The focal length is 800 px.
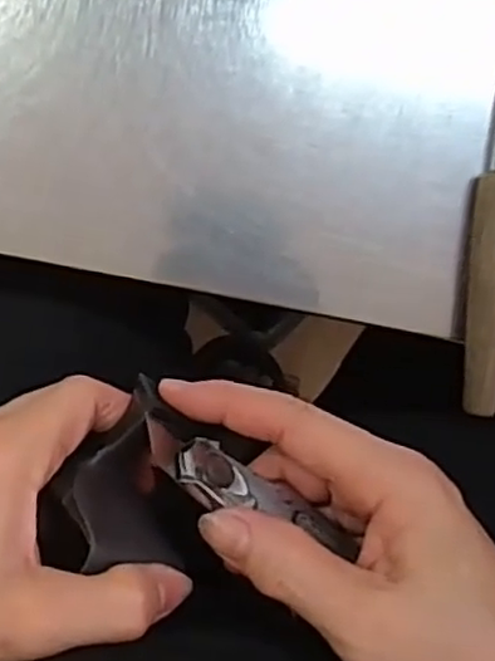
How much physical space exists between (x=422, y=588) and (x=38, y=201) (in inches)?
8.81

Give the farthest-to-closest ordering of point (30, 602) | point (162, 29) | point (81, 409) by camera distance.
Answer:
point (162, 29) > point (81, 409) > point (30, 602)

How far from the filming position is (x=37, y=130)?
0.343 m

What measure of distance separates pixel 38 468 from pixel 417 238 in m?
0.192

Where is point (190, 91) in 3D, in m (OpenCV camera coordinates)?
(-0.025, -0.101, 0.342)

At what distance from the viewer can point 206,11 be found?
13.29 inches

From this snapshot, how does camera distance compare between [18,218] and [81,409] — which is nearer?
[81,409]

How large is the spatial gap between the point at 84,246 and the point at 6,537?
0.147 meters

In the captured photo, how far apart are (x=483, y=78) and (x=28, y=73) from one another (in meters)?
0.189

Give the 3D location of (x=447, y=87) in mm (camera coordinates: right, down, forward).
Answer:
(81, -100, 346)

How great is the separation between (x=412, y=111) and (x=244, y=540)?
7.65 inches

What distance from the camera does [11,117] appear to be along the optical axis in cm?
33.9

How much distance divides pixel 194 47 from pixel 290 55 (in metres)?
0.040

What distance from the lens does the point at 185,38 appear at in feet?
1.110

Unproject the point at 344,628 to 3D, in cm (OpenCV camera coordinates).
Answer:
(2.9, 9.2, 24.6)

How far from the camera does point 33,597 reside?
0.237 m

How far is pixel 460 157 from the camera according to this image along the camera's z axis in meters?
0.354

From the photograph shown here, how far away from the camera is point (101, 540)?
0.834ft

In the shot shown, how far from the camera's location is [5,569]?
0.246 m

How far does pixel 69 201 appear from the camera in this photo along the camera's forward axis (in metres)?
0.350

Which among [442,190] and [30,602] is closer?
[30,602]

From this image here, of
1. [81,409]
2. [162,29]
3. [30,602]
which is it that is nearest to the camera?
[30,602]

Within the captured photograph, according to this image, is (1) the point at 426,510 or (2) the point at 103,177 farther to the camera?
(2) the point at 103,177
